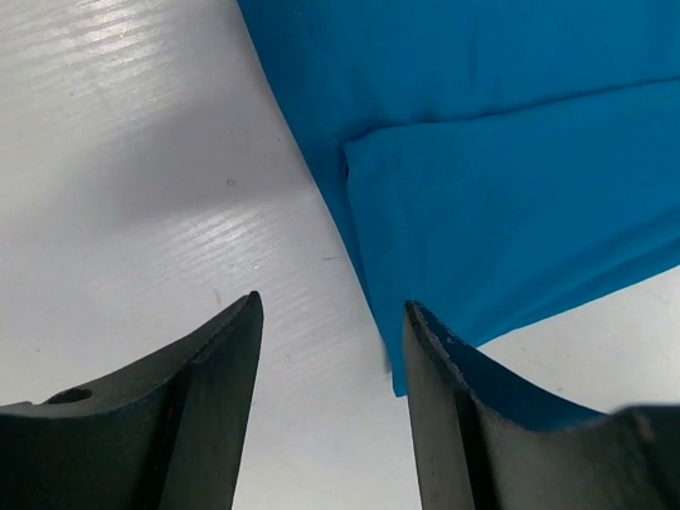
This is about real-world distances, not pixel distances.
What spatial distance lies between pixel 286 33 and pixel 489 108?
95 mm

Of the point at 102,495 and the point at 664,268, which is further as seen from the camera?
the point at 664,268

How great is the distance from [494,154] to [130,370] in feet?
0.613

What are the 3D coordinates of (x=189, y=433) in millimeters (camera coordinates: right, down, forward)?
(-26, 31, 86)

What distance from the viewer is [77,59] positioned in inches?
6.71

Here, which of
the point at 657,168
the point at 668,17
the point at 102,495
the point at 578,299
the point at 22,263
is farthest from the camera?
the point at 578,299

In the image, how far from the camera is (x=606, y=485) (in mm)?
38

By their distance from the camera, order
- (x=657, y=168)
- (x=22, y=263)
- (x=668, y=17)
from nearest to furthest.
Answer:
(x=22, y=263) → (x=668, y=17) → (x=657, y=168)

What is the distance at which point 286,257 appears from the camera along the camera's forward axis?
222 mm

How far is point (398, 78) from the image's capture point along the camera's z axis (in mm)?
201

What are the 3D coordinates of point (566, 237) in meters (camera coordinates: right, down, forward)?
(0.120, -0.009, 0.257)

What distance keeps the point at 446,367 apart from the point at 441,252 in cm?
15.2

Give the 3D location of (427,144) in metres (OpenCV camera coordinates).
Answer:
(0.038, -0.049, 0.215)

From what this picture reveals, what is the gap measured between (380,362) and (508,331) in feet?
0.243

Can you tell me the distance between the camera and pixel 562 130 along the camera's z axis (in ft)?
0.754

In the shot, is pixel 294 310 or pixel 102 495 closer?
pixel 102 495

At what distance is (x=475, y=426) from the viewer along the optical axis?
6.5 cm

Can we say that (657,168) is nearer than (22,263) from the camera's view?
No

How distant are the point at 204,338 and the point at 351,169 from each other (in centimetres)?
12.0

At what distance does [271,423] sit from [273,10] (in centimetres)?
19.5

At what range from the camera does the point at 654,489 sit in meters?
0.032

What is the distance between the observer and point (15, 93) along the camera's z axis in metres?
0.170

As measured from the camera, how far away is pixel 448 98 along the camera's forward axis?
0.210 m
